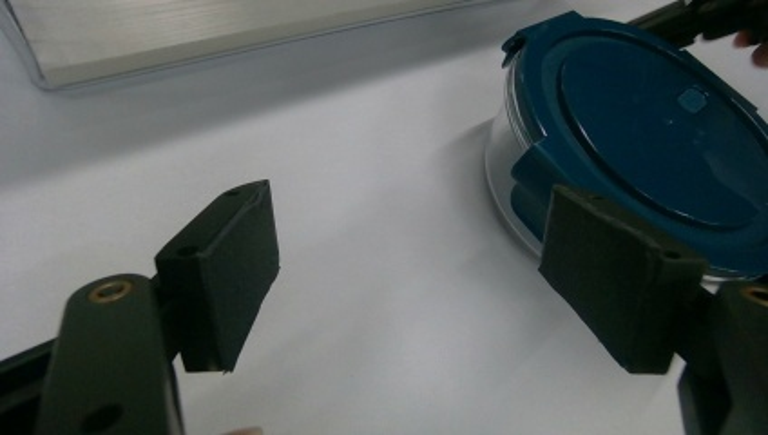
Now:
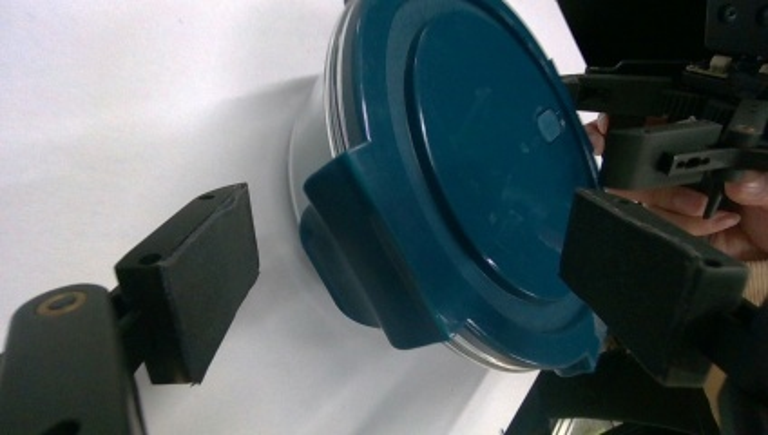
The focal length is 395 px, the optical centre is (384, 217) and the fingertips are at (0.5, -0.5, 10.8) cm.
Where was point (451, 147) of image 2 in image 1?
[606, 135]
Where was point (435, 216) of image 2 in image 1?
[606, 177]
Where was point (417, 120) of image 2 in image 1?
[575, 123]
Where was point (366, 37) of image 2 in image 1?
[528, 81]
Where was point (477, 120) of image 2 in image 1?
[624, 112]
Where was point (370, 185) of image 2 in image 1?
[555, 160]
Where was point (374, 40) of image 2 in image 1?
[533, 82]
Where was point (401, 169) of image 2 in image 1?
[572, 152]
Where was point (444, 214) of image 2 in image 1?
[613, 176]
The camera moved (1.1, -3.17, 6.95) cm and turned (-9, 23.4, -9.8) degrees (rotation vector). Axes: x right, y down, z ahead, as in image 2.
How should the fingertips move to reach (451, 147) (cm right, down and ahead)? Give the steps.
Same point in image 1: (606, 135)
Lens distortion: small
With the camera's turn undone = (606, 135) rotated by (9, -23.4, 9.8) degrees = (444, 106)
Disparity in y = 106 - 147 = -41 px
Pixels from centre = 106 - 217 = -111 px
Depth = (focal length * move down - pixels from centre * move ahead) / disparity = (395 * (-3.17) - (-111) * 6.95) / (-41) = (-1252.15 - (-771.45)) / (-41) = -480.7 / (-41) = 11.7 cm
Right of the camera = (x - centre x) * depth / focal length = (451 - 384) * 11.7 / 395 = 2.0 cm
Down from the camera = (y - centre y) * depth / focal length = (147 - 217) * 11.7 / 395 = -2.1 cm
Offset = (right, down, depth) - fingertips = (2.0, -2.1, 11.7) - (0.5, -0.5, 10.8) = (1.5, -1.6, 0.9) cm
Is that point where the fingertips would close? maybe
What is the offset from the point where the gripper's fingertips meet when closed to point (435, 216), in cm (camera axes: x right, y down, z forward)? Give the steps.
Same point in image 1: (606, 177)
Lens distortion: small
With the camera's turn undone = (606, 177) rotated by (9, -23.4, 9.8) degrees = (436, 143)
Disparity in y = 143 - 216 = -73 px
Pixels from centre = 143 - 217 = -74 px
Depth = (focal length * move down - pixels from centre * move ahead) / disparity = (395 * (-3.17) - (-74) * 6.95) / (-73) = (-1252.15 - (-514.3)) / (-73) = -737.85 / (-73) = 10.1 cm
Right of the camera = (x - centre x) * depth / focal length = (435 - 384) * 10.1 / 395 = 1.3 cm
Down from the camera = (y - centre y) * depth / focal length = (216 - 217) * 10.1 / 395 = 0.0 cm
Offset = (right, down, depth) - fingertips = (1.3, 0.0, 10.1) - (0.5, -0.5, 10.8) = (0.8, 0.5, -0.7) cm
Is that point where the fingertips would close? yes
